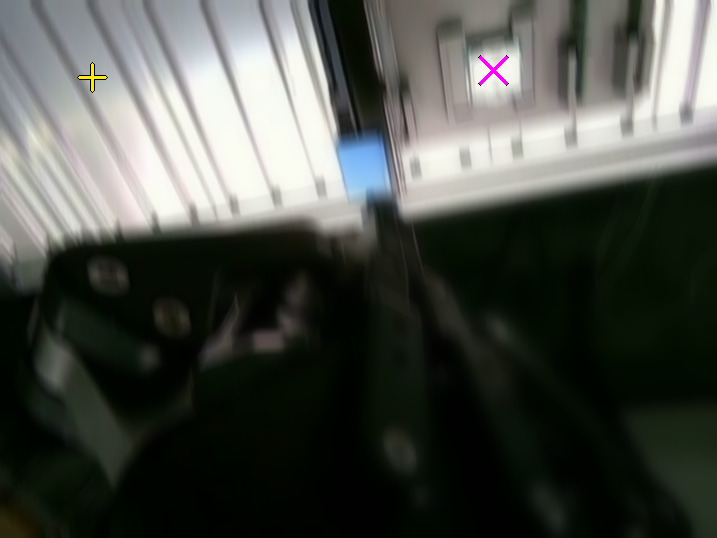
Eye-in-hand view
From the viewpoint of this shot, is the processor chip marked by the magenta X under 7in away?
no
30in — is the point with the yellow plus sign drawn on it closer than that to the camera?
yes
